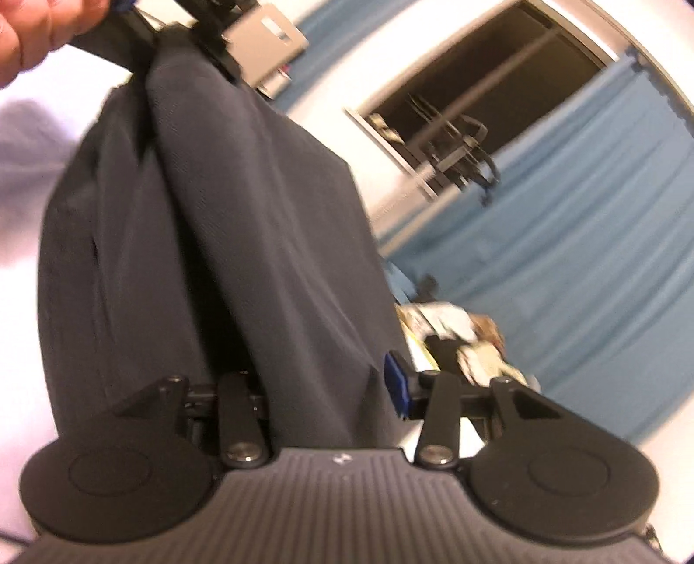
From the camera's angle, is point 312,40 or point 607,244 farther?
point 312,40

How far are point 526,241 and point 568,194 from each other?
0.30m

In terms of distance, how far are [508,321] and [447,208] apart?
57.1 centimetres

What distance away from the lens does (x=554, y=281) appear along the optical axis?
123.9 cm

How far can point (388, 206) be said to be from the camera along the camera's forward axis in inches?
46.96

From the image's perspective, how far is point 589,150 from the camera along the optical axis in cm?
109.9

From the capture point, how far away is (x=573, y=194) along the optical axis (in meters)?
1.16

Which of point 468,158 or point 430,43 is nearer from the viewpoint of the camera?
point 468,158

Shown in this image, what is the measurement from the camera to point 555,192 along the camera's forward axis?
1.20 m

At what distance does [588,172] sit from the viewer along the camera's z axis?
3.661 ft

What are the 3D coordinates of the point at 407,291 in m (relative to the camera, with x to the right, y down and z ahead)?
(0.244, 0.039, 1.310)

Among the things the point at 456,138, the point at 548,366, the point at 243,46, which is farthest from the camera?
the point at 548,366

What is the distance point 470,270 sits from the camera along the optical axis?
1.37 m

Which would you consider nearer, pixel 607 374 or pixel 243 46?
pixel 243 46

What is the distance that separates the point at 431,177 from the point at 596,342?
3.508ft

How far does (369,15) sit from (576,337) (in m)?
1.95

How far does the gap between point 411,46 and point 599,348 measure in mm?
1790

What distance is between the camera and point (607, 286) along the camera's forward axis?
1136 millimetres

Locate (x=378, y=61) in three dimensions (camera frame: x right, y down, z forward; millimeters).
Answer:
(175, -1184, 1465)

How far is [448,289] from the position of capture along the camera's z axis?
1.41 m

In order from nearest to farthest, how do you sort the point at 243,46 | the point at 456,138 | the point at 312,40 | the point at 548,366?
the point at 243,46, the point at 456,138, the point at 548,366, the point at 312,40

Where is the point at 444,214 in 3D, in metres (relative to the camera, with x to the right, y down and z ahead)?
(0.424, -0.291, 1.350)

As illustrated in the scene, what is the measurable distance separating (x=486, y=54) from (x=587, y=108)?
0.65 meters
